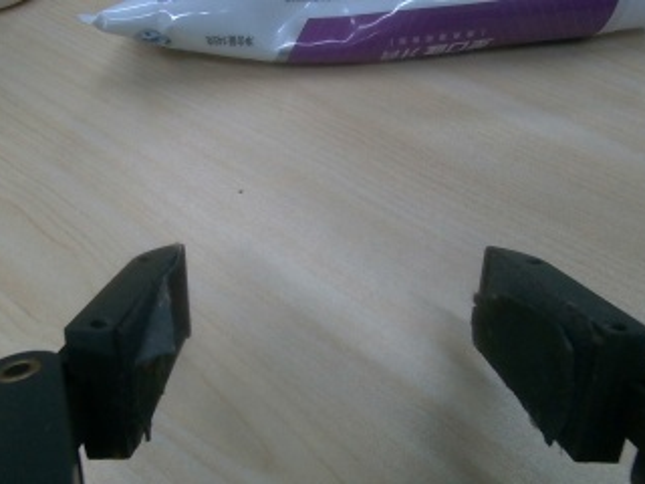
Input: How far does the camera sit from the surface at (242,41)?
1) 28 in
2) 6 in
3) 17 in
4) 10 in
Output: 2
Input: Guess how far the surface at (448,174) is from the lens.
1) 6 in
2) 22 in
3) 3 in
4) 11 in
Output: 1
Input: How much more distant than the surface at (142,412) is the surface at (579,33), in inches? Roughly is fine.
Output: 3 in
Input: Quick one: depth of the surface at (601,101)?
1) 10 in
2) 2 in
3) 6 in
4) 4 in
Output: 3
